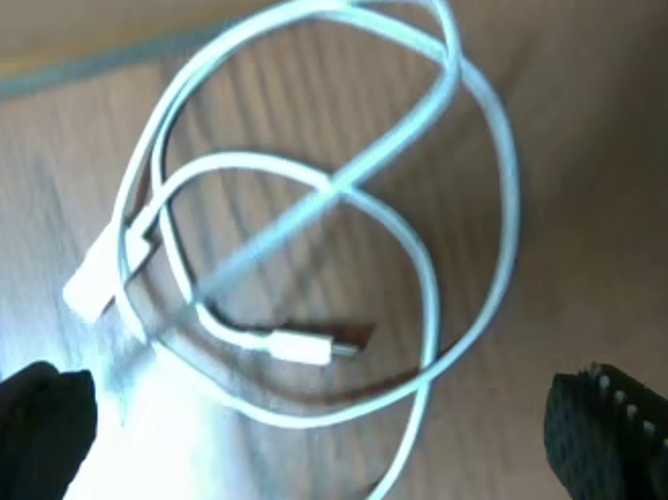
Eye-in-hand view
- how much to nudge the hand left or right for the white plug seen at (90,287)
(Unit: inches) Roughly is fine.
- Left: 3 inches
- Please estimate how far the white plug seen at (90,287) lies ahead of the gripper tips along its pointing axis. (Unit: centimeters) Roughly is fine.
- 9 centimeters
